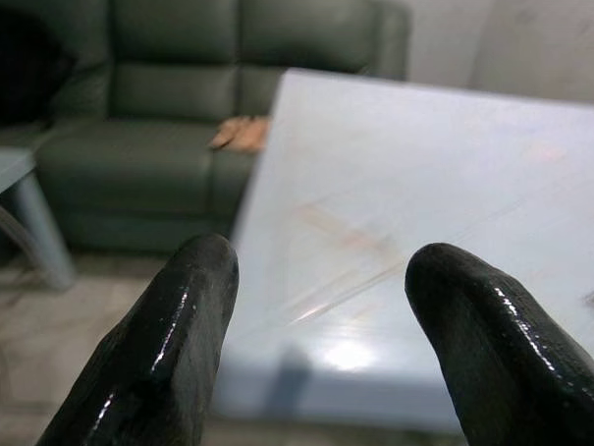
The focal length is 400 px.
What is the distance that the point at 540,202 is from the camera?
0.438 meters

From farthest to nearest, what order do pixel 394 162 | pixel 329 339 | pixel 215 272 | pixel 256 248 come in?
pixel 394 162 → pixel 256 248 → pixel 329 339 → pixel 215 272

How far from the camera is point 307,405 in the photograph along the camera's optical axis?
0.241m

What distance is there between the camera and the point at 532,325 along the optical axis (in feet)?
0.216

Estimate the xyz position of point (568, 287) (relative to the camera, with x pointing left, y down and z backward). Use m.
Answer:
(-0.206, 0.049, -0.304)

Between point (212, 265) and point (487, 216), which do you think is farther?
point (487, 216)

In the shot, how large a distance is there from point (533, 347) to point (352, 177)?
39.3cm

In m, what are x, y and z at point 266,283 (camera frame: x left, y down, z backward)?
(0.021, 0.041, -0.273)

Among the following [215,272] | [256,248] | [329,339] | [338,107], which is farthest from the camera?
[338,107]

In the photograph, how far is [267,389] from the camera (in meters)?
0.239

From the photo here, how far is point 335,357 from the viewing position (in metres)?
0.231

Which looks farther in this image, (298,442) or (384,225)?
(298,442)

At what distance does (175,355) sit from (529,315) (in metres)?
0.058

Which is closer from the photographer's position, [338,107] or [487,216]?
[487,216]

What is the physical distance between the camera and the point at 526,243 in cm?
35.9

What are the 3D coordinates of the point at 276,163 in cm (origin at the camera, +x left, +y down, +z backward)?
(2.4, -6.8, -46.0)

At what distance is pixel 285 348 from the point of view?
232 mm

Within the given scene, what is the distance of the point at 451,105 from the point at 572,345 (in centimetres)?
91.1

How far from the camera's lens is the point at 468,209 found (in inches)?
15.98

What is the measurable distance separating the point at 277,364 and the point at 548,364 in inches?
7.53

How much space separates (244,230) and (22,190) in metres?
0.988

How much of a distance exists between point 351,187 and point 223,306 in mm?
349

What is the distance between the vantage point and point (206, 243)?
0.095 meters
